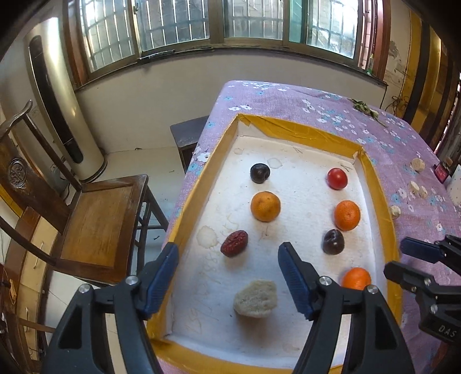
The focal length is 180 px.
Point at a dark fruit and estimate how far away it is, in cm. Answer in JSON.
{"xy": [260, 172], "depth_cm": 21.2}
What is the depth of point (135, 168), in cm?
142.5
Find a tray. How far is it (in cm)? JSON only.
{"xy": [197, 333], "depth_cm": 11.8}
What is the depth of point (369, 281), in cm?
11.5
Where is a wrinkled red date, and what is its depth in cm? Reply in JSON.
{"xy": [234, 244], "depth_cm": 15.7}
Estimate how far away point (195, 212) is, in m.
0.171
